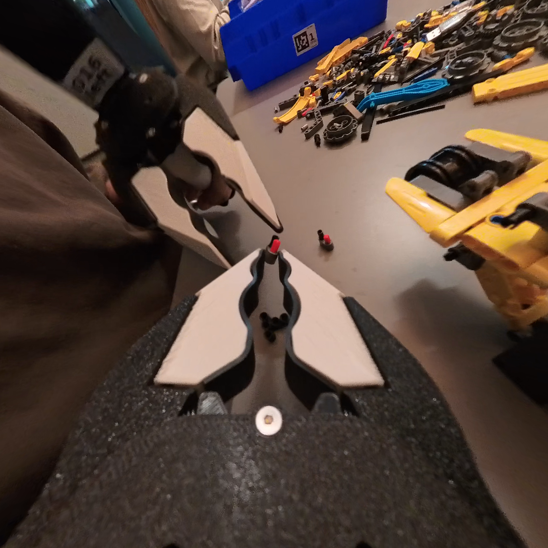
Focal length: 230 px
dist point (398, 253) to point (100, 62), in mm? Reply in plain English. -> I get 243 millimetres.
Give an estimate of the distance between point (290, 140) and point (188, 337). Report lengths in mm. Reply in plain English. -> About 324 millimetres.
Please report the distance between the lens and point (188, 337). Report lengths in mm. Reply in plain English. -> Close to 77 millimetres.
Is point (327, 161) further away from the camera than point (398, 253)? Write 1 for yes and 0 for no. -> 1
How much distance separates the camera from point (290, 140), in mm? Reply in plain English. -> Around 320 millimetres.
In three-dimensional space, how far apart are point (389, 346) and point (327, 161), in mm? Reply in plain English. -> Just about 249 millimetres.
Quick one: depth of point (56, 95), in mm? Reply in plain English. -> Estimated at 2265 millimetres.
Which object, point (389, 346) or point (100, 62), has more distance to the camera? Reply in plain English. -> My answer is point (100, 62).
